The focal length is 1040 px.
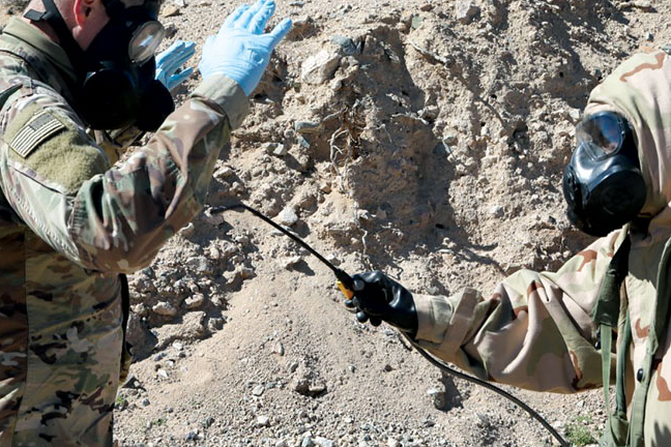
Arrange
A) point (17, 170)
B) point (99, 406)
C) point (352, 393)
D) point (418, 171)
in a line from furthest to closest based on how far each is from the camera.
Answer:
point (418, 171) > point (352, 393) > point (99, 406) > point (17, 170)

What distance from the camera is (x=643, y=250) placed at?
2.40m

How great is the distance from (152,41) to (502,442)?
4.22 m

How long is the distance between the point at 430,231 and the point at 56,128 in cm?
521

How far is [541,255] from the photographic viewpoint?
7046 mm

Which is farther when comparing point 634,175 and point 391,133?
point 391,133

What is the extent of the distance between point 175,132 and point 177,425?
13.2ft

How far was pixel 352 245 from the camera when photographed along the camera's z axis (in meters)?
6.94

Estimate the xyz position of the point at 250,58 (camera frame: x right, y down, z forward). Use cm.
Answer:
(-20, -40, 256)

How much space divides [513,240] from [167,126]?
515 cm

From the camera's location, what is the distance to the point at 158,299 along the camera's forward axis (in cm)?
656

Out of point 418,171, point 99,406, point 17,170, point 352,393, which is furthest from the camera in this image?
point 418,171

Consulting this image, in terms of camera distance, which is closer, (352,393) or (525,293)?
(525,293)

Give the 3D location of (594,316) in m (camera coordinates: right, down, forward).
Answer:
(0.65, 0.23, 2.58)

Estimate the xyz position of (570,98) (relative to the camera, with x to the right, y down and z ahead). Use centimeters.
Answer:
(179, -96, 791)

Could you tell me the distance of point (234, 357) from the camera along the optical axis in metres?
6.33

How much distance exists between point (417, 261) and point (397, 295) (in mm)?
4226

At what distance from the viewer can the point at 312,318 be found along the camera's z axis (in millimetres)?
6536

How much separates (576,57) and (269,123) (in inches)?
101

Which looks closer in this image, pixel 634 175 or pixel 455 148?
pixel 634 175

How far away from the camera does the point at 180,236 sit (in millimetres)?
6729

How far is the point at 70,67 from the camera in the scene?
2.63 metres

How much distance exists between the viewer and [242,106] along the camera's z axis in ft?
7.76
